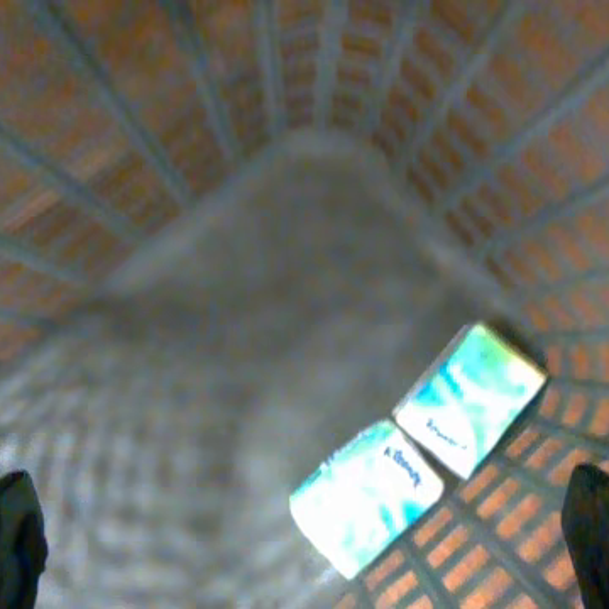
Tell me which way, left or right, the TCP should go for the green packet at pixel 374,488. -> right
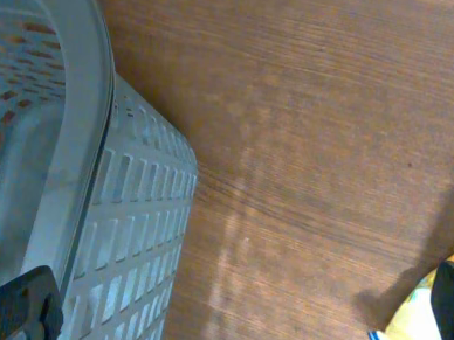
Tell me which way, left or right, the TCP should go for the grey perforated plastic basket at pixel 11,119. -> left
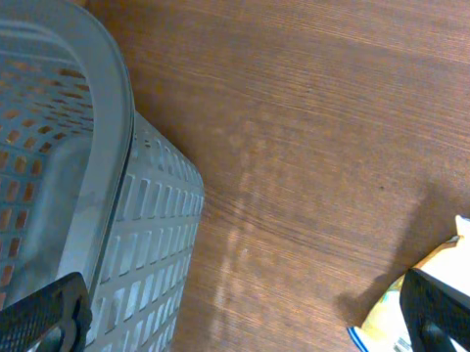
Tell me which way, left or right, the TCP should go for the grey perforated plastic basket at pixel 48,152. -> left
